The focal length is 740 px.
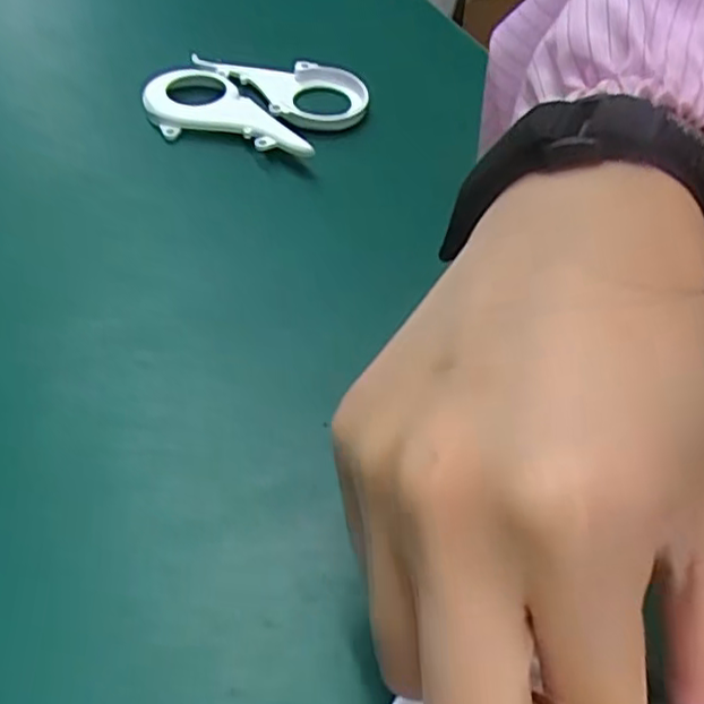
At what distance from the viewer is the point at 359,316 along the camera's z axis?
1.740 feet

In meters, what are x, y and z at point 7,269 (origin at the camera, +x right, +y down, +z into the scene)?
(-0.261, -0.062, 0.559)

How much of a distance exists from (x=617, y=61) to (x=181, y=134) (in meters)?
0.208

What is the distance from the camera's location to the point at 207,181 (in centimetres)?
46.7

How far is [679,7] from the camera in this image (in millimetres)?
201

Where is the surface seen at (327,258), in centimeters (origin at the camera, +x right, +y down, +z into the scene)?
(-1.6, -6.1, 48.1)

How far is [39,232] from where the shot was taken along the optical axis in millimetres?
540

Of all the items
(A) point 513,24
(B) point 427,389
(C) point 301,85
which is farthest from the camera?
(C) point 301,85

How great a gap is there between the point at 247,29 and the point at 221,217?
21.5cm

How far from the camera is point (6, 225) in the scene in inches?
21.09

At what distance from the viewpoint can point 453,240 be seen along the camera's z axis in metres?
0.196

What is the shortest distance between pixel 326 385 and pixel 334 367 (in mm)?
21

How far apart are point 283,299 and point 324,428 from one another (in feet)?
0.418

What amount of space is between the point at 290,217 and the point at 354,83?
0.118 m

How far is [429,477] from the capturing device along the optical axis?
0.125 meters

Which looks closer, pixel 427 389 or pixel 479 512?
pixel 479 512

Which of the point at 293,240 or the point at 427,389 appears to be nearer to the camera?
the point at 427,389

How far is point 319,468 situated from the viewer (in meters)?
0.631

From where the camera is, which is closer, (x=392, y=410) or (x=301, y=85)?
(x=392, y=410)

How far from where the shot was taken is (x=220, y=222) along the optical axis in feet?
1.626

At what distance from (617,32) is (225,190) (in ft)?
1.022

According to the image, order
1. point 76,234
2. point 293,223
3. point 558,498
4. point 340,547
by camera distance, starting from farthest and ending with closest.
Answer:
point 340,547 → point 76,234 → point 293,223 → point 558,498

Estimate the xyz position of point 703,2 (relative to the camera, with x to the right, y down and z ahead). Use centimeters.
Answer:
(9.6, -9.5, 20.1)
